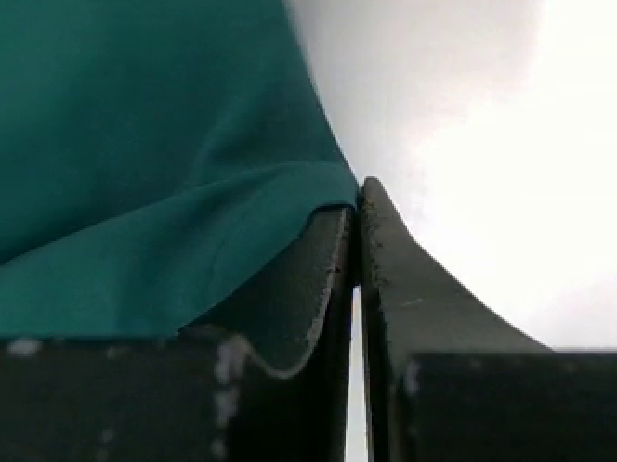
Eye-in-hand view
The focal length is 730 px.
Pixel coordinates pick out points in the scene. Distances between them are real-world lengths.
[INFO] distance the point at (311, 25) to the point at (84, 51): 6.6 cm.
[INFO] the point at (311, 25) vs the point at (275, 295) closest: The point at (275, 295).
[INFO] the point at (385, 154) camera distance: 22.0 cm.
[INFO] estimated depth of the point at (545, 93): 21.7 cm.
